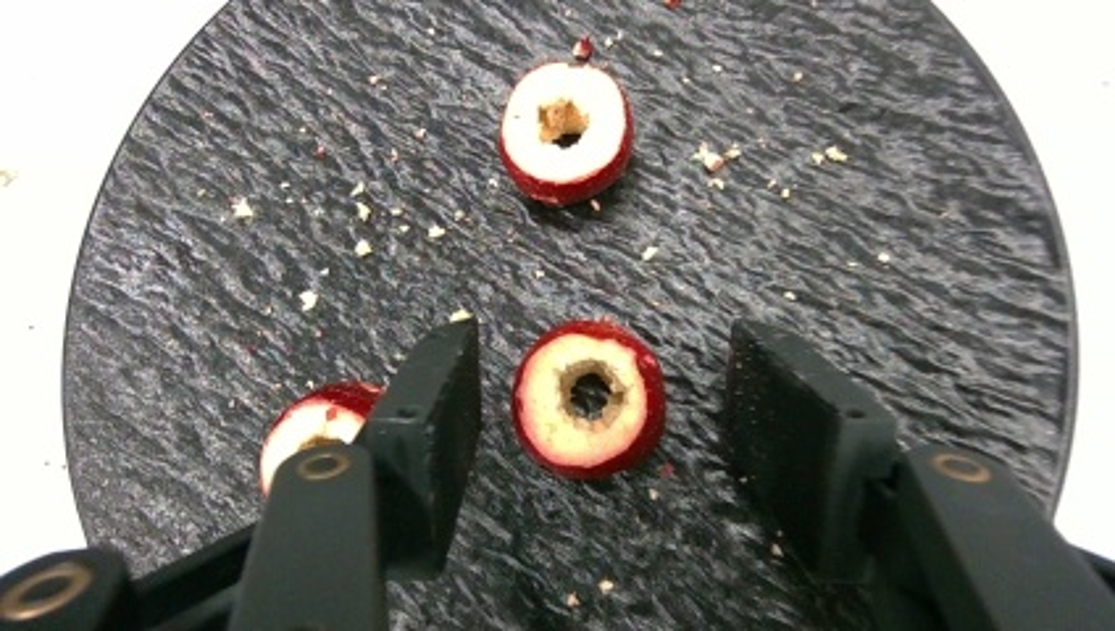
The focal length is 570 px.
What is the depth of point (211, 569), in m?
0.062
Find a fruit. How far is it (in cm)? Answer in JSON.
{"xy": [587, 361], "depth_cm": 10.9}
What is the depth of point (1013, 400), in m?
0.103
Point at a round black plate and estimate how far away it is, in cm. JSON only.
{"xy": [900, 261], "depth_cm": 11.4}
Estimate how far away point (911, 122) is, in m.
0.116
